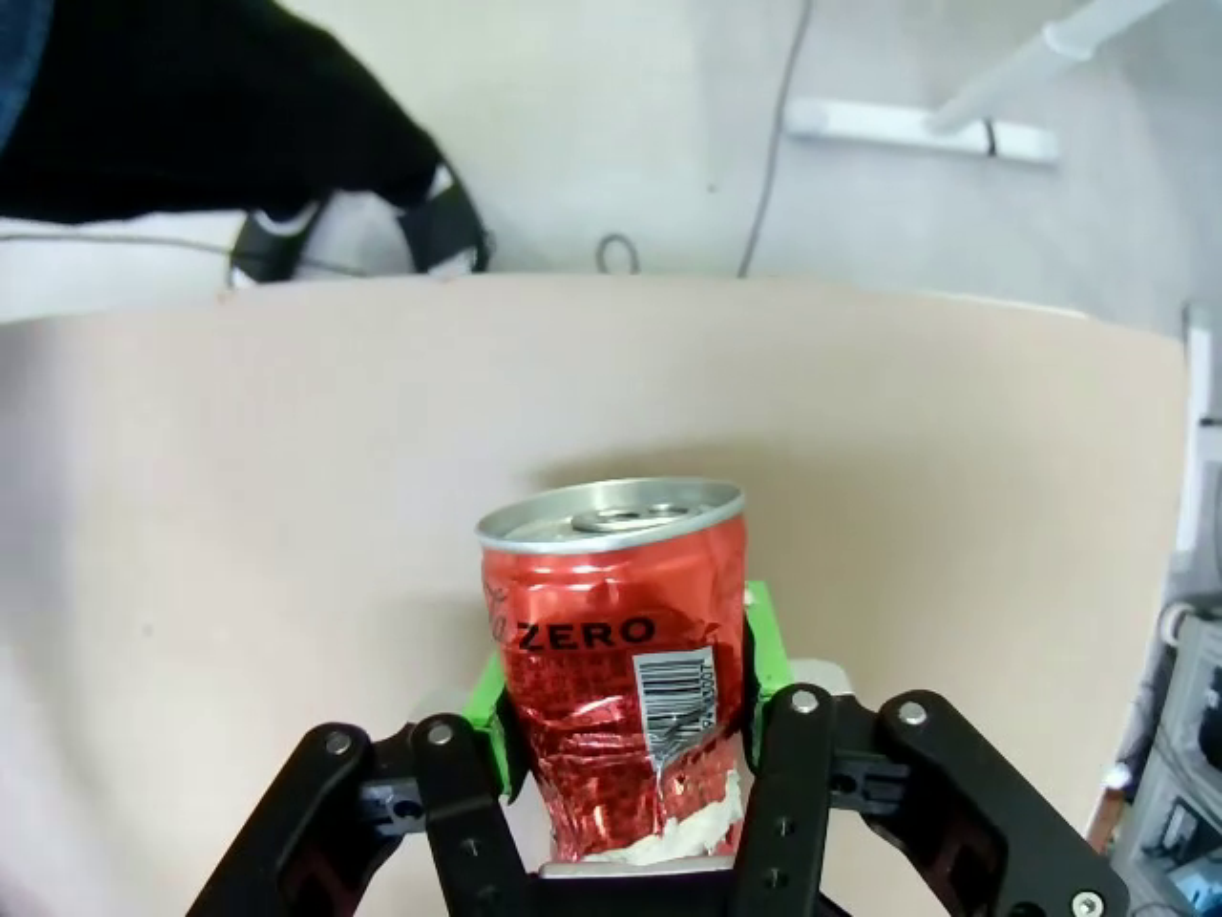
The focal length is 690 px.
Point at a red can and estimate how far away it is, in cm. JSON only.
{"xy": [613, 577], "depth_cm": 10.9}
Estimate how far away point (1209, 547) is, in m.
1.125
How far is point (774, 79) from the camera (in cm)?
103.0
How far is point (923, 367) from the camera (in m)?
0.146
